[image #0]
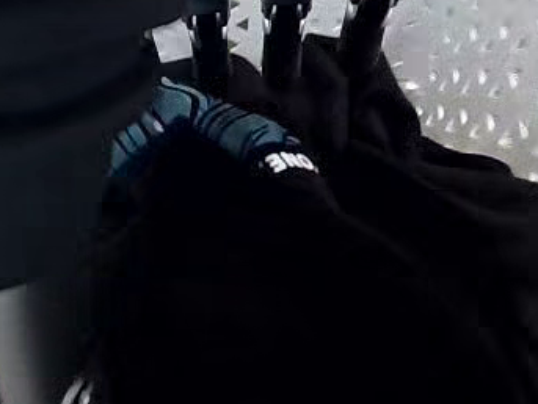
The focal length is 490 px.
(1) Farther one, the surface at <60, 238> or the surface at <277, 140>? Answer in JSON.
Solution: {"estimate": "surface at <277, 140>"}
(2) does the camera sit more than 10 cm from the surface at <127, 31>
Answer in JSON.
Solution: {"estimate": false}
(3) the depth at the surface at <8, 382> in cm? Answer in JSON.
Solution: {"estimate_cm": 7.8}
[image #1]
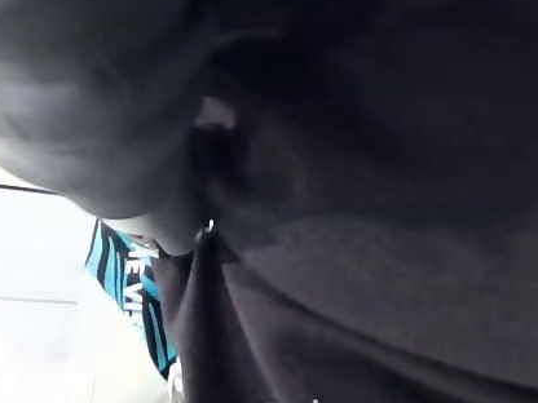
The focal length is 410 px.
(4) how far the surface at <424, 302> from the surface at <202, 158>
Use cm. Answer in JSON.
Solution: {"estimate_cm": 7.2}
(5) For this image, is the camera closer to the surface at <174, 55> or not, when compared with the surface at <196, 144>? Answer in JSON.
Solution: {"estimate": true}
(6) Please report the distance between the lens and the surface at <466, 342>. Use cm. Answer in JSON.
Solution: {"estimate_cm": 11.2}
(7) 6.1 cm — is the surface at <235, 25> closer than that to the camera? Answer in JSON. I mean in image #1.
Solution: {"estimate": false}
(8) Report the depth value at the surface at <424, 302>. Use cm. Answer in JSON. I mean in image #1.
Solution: {"estimate_cm": 11.4}
